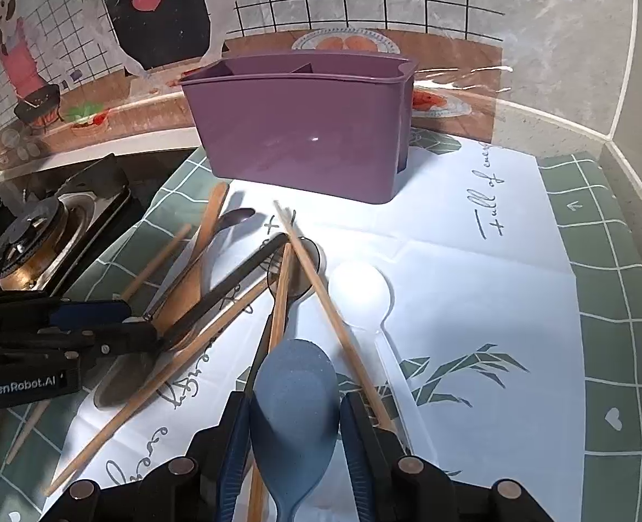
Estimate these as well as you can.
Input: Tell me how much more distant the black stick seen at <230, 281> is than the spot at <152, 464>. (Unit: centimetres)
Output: The black stick seen at <230, 281> sits 8.2 cm further back.
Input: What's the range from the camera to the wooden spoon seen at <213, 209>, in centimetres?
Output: Roughly 27.3 cm.
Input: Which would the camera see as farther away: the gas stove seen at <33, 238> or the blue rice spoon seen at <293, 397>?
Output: The gas stove is the farther one.
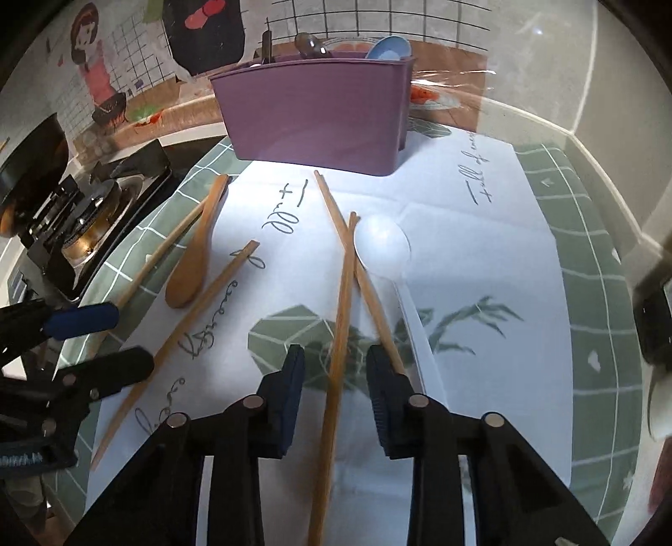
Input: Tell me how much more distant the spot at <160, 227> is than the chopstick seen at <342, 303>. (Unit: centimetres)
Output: The spot at <160, 227> sits 3.8 cm further back.
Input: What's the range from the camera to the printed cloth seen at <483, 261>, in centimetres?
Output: Roughly 15.6 cm.
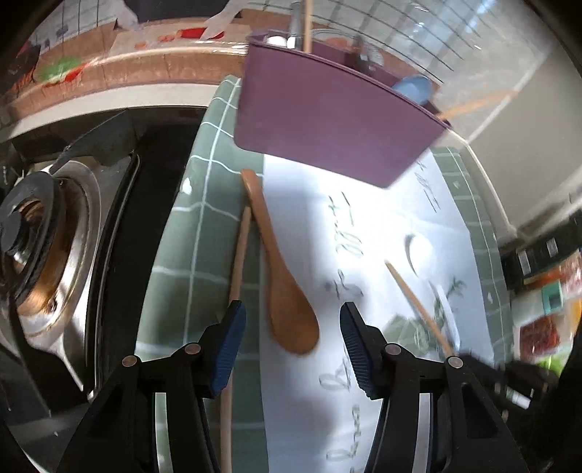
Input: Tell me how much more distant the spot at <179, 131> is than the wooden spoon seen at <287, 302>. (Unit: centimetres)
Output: The spot at <179, 131> sits 3.3 cm further back.
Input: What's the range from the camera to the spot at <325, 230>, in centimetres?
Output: Roughly 18.2 cm.
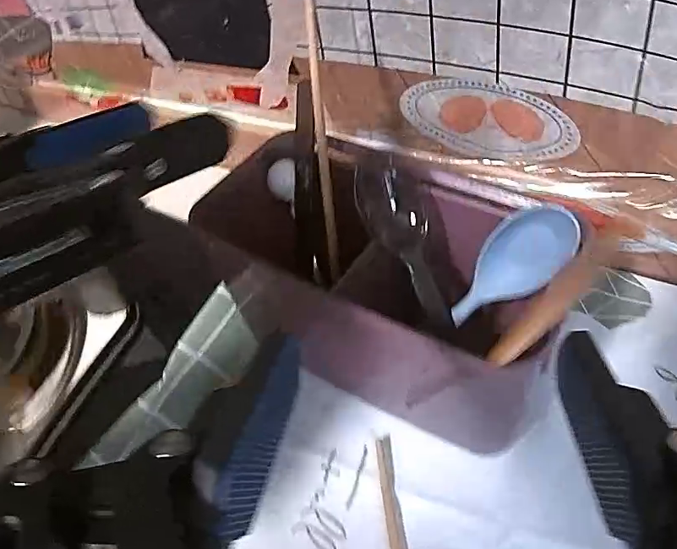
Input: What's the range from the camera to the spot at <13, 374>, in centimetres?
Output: Roughly 31.4 cm.
